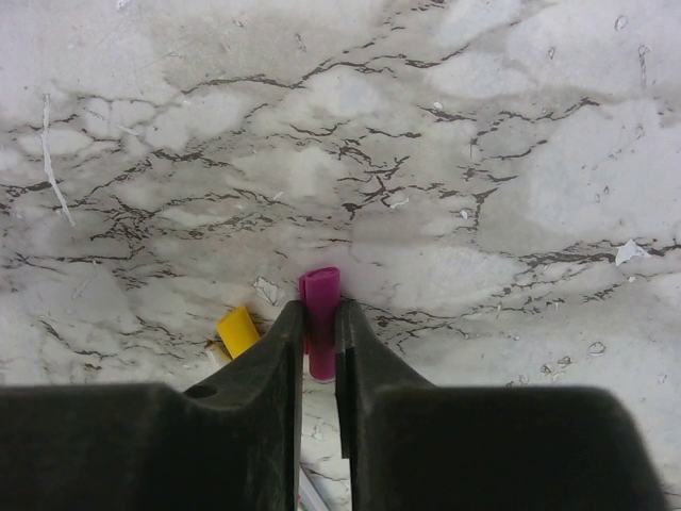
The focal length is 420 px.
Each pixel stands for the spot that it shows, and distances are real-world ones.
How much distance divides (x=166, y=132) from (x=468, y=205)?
0.099 meters

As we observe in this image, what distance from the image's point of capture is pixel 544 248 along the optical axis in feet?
0.453

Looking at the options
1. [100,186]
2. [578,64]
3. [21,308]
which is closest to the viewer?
[578,64]

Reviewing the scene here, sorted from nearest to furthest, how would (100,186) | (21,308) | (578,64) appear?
(578,64)
(100,186)
(21,308)

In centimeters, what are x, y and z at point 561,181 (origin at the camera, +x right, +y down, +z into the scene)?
(6.8, -2.4, 13.0)

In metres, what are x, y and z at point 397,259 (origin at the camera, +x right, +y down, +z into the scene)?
(0.019, 0.001, 0.143)

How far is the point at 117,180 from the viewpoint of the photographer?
0.139 m

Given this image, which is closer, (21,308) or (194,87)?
(194,87)

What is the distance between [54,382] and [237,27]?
0.518 feet

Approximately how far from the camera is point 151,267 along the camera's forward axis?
15.0cm

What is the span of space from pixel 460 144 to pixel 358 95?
0.034 meters

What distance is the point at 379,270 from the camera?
0.475ft

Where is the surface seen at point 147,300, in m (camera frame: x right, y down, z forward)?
(-0.073, 0.016, 0.155)

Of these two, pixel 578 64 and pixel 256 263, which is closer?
pixel 578 64

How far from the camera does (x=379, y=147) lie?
0.425 ft

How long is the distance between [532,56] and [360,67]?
4.9 cm

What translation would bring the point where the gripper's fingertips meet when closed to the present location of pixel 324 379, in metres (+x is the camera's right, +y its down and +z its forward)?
(0.000, 0.027, 0.007)

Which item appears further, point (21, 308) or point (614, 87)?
point (21, 308)

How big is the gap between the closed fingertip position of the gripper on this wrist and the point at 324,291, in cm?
1.0

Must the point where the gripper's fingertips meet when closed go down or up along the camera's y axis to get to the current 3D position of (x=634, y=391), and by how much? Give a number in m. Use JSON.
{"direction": "down", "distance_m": 0.032}

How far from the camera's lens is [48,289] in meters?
0.156

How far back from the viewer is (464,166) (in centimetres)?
13.0

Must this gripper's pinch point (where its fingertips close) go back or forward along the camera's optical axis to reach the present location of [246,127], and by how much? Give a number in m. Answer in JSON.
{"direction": "back", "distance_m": 0.019}

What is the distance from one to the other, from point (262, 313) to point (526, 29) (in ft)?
0.402

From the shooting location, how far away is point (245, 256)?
0.479 feet

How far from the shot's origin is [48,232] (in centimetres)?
14.7

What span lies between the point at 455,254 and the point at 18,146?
14.9cm
